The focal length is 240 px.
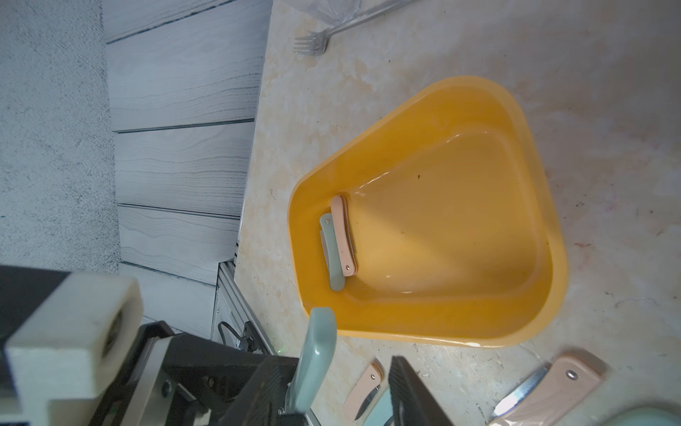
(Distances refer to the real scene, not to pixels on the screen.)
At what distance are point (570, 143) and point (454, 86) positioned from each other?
0.09 meters

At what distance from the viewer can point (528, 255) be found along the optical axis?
18.0 cm

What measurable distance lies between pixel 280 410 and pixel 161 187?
654 mm

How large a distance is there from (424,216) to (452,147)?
0.07 meters

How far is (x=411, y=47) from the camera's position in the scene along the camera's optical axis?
0.805ft

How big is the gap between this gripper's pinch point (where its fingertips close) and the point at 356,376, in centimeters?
25.7

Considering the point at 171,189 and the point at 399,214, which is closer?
the point at 399,214

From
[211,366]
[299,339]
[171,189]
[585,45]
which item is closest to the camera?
[211,366]

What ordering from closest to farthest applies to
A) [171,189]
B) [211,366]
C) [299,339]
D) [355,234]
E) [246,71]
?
[211,366] → [355,234] → [299,339] → [246,71] → [171,189]

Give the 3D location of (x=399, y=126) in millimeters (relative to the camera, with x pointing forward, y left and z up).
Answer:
(195, -52, 76)

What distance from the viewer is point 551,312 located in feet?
0.41

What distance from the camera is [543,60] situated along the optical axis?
17.2cm

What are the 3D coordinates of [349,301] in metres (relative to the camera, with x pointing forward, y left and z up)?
(0.297, -0.017, -0.088)

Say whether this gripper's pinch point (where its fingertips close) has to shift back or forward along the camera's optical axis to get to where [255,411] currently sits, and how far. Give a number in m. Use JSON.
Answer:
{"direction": "back", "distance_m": 0.027}

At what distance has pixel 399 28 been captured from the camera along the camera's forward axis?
255mm

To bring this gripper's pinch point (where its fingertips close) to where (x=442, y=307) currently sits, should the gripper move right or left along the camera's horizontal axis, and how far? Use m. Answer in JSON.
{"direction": "right", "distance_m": 0.098}

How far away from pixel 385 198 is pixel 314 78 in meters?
0.22

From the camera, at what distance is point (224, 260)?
0.65 m

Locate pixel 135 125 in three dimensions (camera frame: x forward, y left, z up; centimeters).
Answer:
(55.5, 46.8, 21.8)

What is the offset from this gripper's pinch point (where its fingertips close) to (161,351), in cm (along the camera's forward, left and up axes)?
(3.2, 9.4, -1.2)

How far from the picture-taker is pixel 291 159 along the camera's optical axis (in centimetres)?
41.1

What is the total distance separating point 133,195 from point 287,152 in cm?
49.8

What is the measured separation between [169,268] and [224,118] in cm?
44.6

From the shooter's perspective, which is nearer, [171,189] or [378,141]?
[378,141]

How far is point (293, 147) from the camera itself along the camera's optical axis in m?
0.41

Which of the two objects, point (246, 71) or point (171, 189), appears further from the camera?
point (171, 189)

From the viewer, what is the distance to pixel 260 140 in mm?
493
